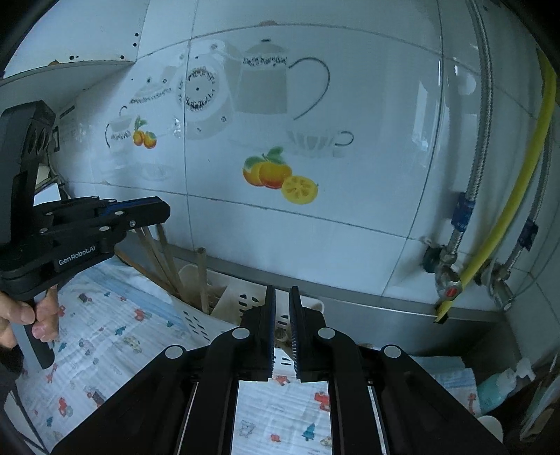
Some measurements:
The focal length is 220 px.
Prompt: Roughly how far is pixel [123, 212] from pixel [373, 226] in the actual scene? No need to be exact.
Response: 27 centimetres

Prompt: Please estimate how far pixel [438, 276] lies from pixel [337, 155]. No need to be exact.
Response: 19 centimetres

Prompt: is the camera less than 10 centimetres away from pixel [373, 226]
Response: no

